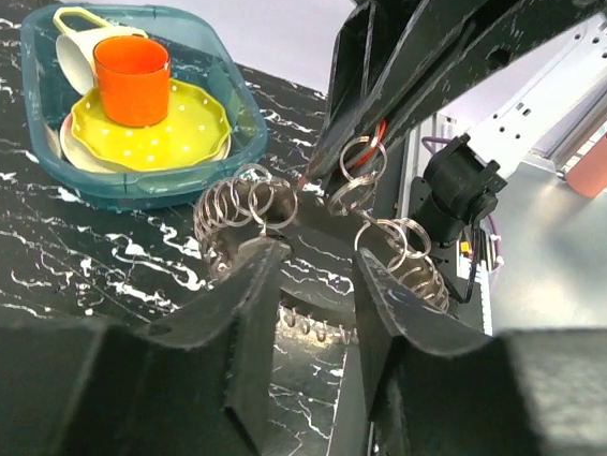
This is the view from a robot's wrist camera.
Measure how far the orange cup at pixel column 132, row 63 and the translucent teal tray at pixel column 201, row 61 are from each other. In cm, please.

19.3

Identify the one closer to the camera: the translucent teal tray at pixel column 201, row 61 or the orange cup at pixel column 132, row 63.

orange cup

Does a 50 centimetres opening suffice to grasp the translucent teal tray at pixel column 201, row 61 across its width?

Yes

How wide should I open the fingers to get around the orange cup at pixel column 132, row 63 in cm?

8.3

